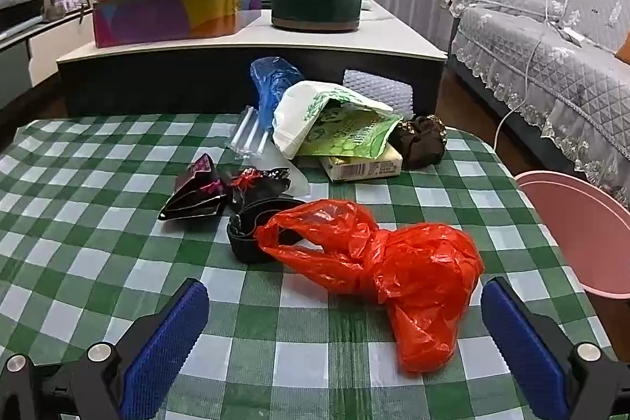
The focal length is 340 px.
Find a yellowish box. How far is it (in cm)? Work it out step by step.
Pixel: (364, 167)
Edges: (326, 173), (401, 159)
Size in the image = sqrt((401 - 326)**2 + (173 - 159)**2) = 76 px
True size ~ 7.9 cm
Depth = focal length * true size / size in the image = 340 * 7.9 / 76 = 35.3 cm
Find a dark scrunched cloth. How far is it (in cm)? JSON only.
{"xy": [420, 141], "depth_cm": 37.9}
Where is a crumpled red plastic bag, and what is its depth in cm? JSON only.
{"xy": [392, 267], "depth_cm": 19.2}
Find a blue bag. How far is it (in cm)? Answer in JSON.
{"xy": [274, 82], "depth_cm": 38.8}
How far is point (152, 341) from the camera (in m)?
0.071
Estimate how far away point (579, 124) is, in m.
0.762
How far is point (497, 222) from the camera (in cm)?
31.1
